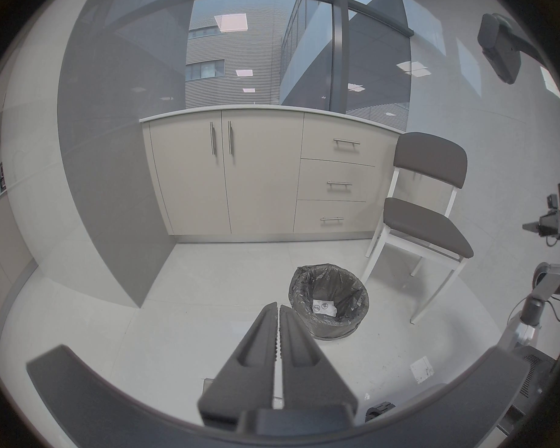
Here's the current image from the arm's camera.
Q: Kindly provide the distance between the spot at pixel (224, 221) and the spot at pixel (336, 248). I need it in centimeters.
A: 74.7 centimeters.
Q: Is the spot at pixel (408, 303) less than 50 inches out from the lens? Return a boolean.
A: True
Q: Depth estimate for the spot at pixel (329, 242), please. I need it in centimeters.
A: 109.5 centimeters.
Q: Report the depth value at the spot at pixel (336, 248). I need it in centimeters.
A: 103.2 centimeters.
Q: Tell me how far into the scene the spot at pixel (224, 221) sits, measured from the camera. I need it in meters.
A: 0.871 meters.
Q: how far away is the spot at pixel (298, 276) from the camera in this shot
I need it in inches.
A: 20.4 inches.
